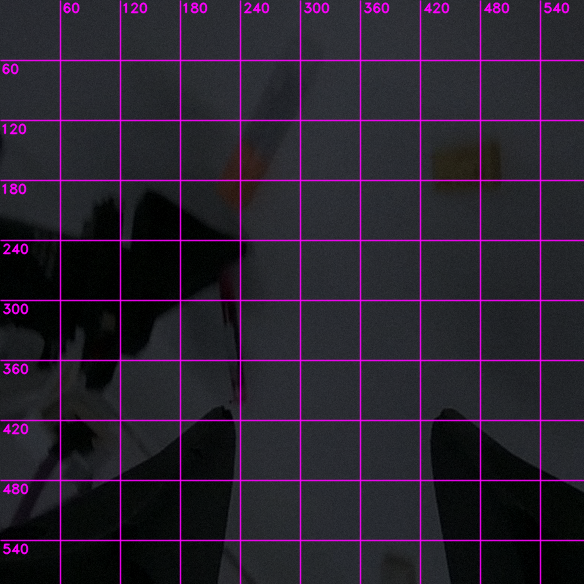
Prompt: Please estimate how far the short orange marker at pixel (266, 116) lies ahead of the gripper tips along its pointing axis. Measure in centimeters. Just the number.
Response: 26.9

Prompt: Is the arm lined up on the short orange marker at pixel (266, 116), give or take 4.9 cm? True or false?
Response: false

